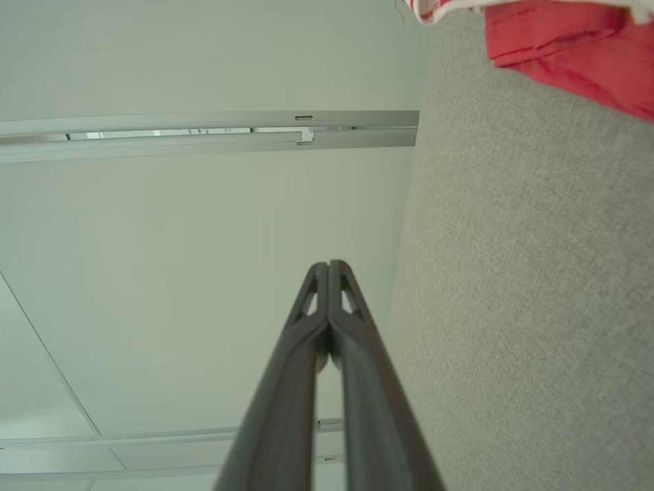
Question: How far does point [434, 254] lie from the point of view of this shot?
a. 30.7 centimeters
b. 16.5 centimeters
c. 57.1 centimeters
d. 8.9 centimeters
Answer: a

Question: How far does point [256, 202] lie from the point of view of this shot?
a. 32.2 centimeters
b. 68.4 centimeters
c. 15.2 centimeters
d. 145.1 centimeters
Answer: b

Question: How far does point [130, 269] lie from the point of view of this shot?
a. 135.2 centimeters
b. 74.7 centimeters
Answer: b

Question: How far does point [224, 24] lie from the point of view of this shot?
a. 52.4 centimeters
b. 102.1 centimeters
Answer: a

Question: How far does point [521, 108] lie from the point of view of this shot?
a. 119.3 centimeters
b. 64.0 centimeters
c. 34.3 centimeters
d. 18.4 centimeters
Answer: d

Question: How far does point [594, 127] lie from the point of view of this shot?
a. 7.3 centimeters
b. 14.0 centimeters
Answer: b

